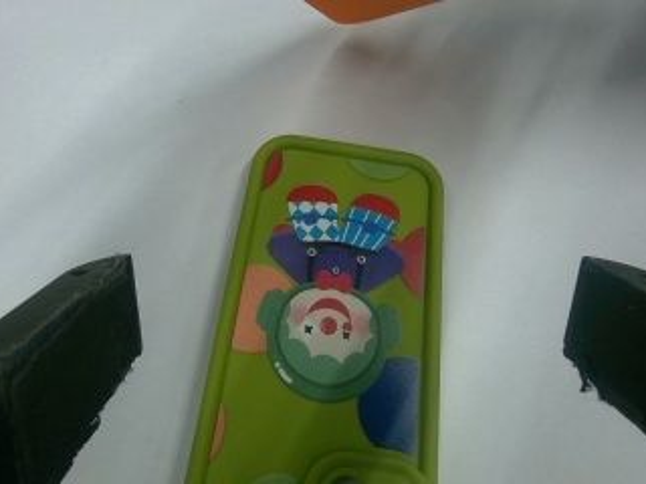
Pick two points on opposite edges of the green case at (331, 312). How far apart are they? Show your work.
Physical size: about 7.4 cm
Opposite edges: (222, 310), (438, 314)
Size in pixels = sqrt((438 - 222)^2 + (314 - 310)^2) = 216 px
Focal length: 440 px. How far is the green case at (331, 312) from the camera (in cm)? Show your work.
Distance from the camera = focal length * physical size / size in pixels = 440 * 7.4 / 216 = 15.1 cm
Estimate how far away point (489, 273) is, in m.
0.173
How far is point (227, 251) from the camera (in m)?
0.168
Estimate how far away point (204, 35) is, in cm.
20.6
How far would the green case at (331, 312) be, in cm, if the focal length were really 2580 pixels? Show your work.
Distance from the camera = focal length * physical size / size in pixels = 2580 * 7.4 / 216 = 88.4 cm
